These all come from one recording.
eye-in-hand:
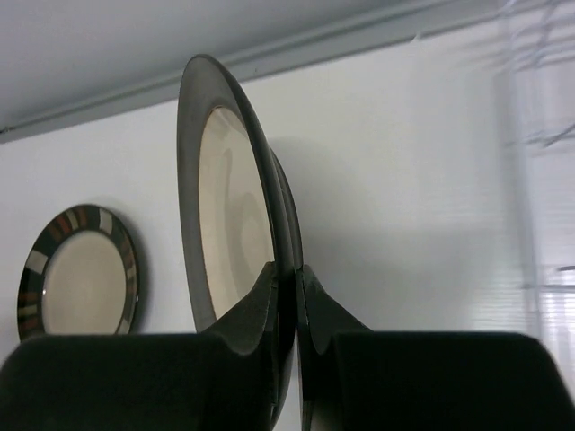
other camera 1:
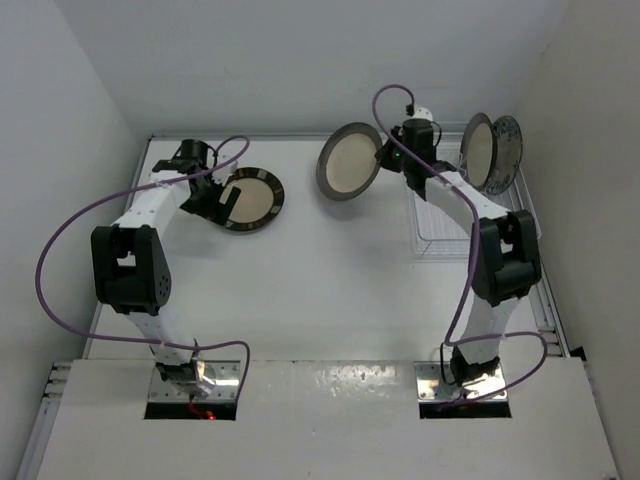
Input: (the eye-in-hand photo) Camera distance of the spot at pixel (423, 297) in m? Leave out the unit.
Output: 0.277
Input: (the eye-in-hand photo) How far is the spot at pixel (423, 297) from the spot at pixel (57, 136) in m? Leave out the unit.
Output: 0.558
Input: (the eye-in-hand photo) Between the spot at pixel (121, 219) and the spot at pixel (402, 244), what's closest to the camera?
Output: spot at pixel (402, 244)
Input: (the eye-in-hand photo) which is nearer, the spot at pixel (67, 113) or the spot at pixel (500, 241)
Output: spot at pixel (500, 241)
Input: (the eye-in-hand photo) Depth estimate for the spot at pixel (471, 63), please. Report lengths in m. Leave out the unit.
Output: 0.290
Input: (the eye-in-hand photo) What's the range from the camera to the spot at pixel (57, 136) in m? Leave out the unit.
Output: 0.530
